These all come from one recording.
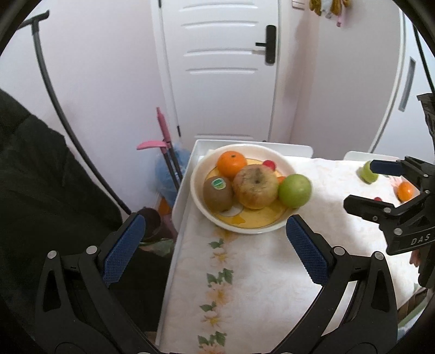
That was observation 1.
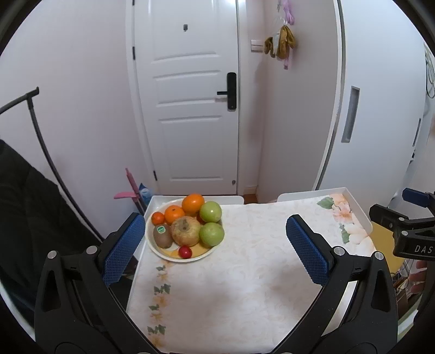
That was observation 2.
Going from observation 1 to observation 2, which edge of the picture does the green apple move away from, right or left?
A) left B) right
B
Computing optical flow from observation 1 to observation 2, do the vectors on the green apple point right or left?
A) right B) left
B
